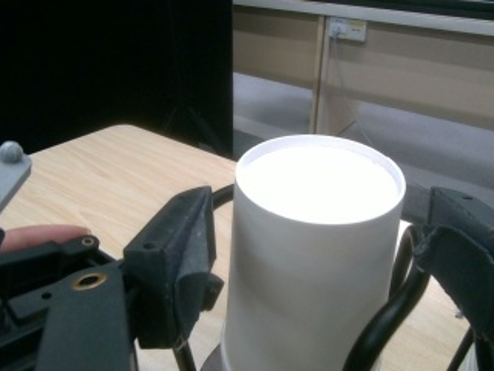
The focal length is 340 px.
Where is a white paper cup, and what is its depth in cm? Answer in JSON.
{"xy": [318, 189], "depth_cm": 11.9}
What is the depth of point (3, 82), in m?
1.087
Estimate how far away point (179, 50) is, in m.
1.299
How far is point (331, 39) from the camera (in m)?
1.555
